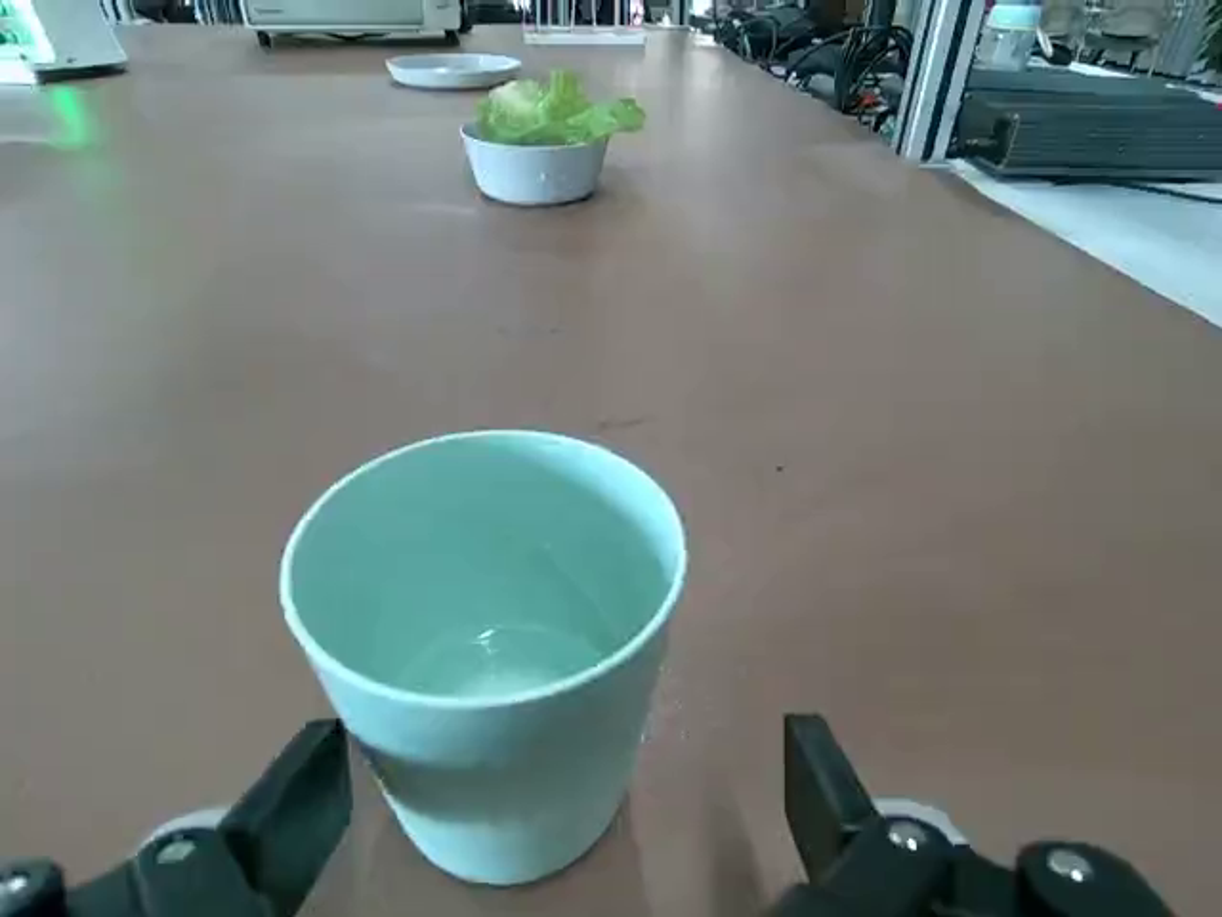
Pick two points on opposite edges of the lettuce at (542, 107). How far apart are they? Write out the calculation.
Real size ≈ 13.7 cm
Opposite edges: (478, 107), (640, 107)
Size in the image = 640 - 478 = 162 px
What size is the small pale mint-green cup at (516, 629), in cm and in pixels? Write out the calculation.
Real size ≈ 9.4 cm
Opposite edges: (412, 446), (617, 806)
Size in the image = √((617 - 412)² + (806 - 446)²) = 414 px
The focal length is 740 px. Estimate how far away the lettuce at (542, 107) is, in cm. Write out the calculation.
Depth = focal length × real size / size in the image = 740 × 13.7 / 162 = 62.6 cm
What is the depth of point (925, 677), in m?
0.221
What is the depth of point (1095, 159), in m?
0.704
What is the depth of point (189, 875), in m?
0.092
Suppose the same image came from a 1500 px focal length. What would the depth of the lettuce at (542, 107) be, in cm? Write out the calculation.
Depth = focal length × real size / size in the image = 1500 × 13.7 / 162 = 126.9 cm
